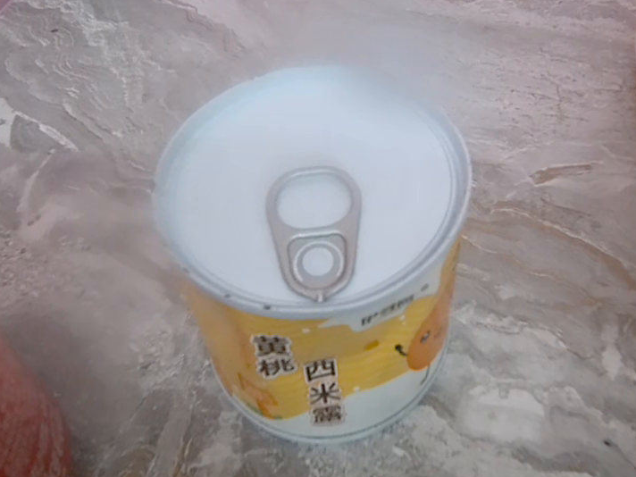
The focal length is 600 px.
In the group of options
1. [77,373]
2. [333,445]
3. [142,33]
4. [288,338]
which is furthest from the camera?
[142,33]

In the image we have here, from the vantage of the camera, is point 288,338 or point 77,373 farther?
point 77,373

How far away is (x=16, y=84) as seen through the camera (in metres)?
0.28

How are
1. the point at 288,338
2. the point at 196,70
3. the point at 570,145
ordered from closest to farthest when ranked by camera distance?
1. the point at 288,338
2. the point at 570,145
3. the point at 196,70

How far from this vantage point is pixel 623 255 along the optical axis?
0.19 metres

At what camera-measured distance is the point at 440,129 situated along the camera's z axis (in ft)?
0.49

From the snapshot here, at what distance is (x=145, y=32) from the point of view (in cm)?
29.3

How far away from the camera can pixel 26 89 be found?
10.73 inches

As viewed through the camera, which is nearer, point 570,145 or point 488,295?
point 488,295

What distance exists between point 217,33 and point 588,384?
8.58 inches

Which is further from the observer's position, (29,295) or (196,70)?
(196,70)

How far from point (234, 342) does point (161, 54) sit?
7.26 inches

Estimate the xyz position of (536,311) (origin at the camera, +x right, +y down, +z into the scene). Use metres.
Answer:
(0.068, 0.021, 0.184)

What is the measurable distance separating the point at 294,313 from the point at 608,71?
20.0cm

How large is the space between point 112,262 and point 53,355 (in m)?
0.03

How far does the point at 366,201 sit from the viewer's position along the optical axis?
0.452 feet

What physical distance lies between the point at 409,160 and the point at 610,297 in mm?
88

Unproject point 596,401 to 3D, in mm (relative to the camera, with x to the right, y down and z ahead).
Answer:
(78, 42, 166)

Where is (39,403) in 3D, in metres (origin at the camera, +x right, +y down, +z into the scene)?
(-0.065, 0.036, 0.151)

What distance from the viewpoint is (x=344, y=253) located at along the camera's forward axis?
13.0cm

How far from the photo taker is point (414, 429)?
167 millimetres

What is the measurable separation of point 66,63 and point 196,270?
19.6 centimetres

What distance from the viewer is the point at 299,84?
0.532 ft
